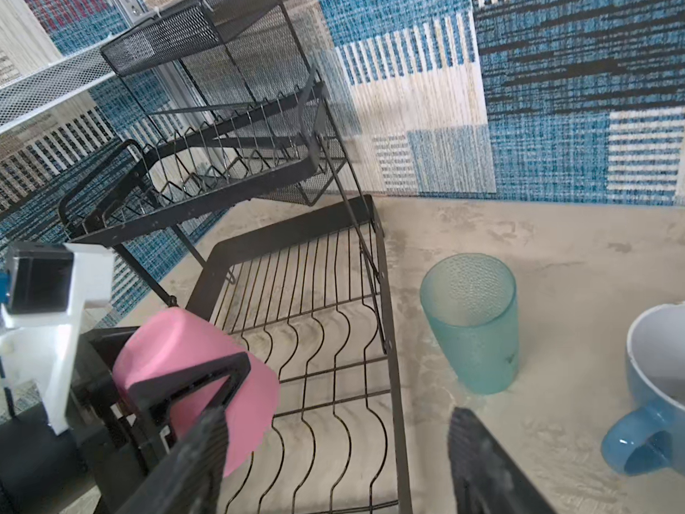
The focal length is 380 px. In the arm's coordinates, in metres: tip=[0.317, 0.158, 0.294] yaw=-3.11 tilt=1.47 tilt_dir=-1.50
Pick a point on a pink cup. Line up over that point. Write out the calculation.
Pink cup: at (178, 341)
Going straight down, the gripper lands: below the picture
Error right in the picture ≈ -0.132 m
Error up in the picture ≈ 0.112 m
Picture right, in the arm's axes = (cos(yaw), sin(yaw)) = (cos(-3.11), sin(-3.11)) = (-1.000, -0.032)
Picture up, in the arm's axes = (-sin(yaw), cos(yaw)) = (0.032, -1.000)
Move = error right × picture right + error up × picture up = -0.132 × (-1.000, -0.032) + 0.112 × (0.032, -1.000) = (0.136, -0.108) m
New position = tip + move = (0.317, 0.158) + (0.136, -0.108) = (0.453, 0.050) m
Distance to move = √(0.136² + (-0.108)²) = 0.174 m
Already lined up (within 0.02 m)? 0.174 ≥ 0.02, so no
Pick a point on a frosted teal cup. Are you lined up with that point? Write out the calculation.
Frosted teal cup: at (489, 324)
Going straight down, the gripper lands: below the picture
Error right in the picture ≈ 0.065 m
Error up in the picture ≈ 0.155 m
Picture right, in the arm's axes = (cos(yaw), sin(yaw)) = (cos(-3.11), sin(-3.11)) = (-1.000, -0.032)
Picture up, in the arm's axes = (-sin(yaw), cos(yaw)) = (0.032, -1.000)
Move = error right × picture right + error up × picture up = 0.065 × (-1.000, -0.032) + 0.155 × (0.032, -1.000) = (-0.060, -0.157) m
New position = tip + move = (0.317, 0.158) + (-0.060, -0.157) = (0.257, 0.001) m
Distance to move = √((-0.060)² + (-0.157)²) = 0.168 m
Lined up (within 0.02 m)? 0.168 ≥ 0.02, so no
